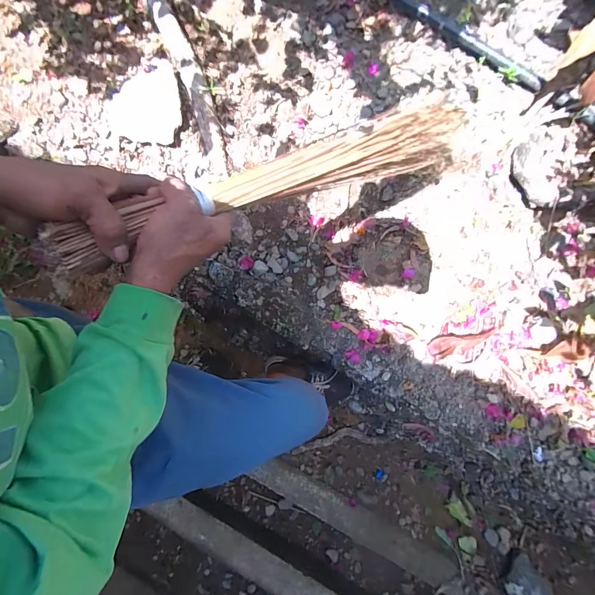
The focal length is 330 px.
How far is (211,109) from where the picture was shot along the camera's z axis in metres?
0.792

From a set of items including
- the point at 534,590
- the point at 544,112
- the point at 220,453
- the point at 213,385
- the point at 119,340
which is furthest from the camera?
the point at 534,590

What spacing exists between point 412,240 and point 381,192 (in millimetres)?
149

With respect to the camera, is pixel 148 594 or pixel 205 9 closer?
pixel 205 9

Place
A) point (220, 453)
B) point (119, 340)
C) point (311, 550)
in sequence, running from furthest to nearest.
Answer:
point (311, 550) → point (220, 453) → point (119, 340)

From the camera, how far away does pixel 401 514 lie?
1238mm

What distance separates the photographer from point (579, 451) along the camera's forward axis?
2.662 ft

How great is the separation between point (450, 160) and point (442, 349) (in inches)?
19.53

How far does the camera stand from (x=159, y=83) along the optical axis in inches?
31.24

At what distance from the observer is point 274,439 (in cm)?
43.5

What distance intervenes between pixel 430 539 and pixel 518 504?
40.5cm

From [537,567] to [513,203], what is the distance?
127.9cm

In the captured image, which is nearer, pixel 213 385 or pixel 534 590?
pixel 213 385

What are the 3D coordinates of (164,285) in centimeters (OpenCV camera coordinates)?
(-11.9, -1.1, 29.2)

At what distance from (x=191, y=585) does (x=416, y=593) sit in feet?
2.916

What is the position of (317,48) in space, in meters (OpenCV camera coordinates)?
(0.051, -0.651, 0.852)

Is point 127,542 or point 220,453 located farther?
point 127,542

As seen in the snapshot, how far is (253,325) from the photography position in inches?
37.86

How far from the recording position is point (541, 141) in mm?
812

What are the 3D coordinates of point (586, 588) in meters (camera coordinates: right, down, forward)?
(1.039, 1.045, 1.171)

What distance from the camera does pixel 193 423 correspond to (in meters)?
0.412

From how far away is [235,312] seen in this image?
0.961 meters

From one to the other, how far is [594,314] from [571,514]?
24.13 inches
